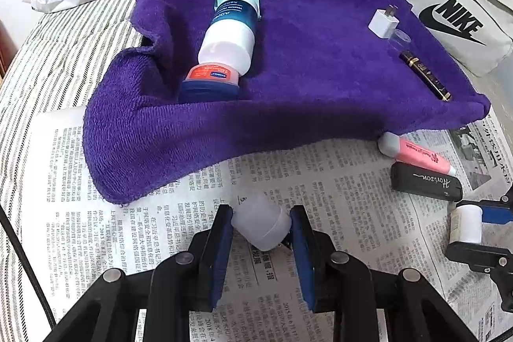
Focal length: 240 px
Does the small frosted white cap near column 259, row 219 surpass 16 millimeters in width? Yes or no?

yes

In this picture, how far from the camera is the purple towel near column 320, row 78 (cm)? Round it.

19 centimeters

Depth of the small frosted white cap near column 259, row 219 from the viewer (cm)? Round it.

11 centimeters

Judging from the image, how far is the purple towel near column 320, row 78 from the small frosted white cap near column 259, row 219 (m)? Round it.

0.13 meters

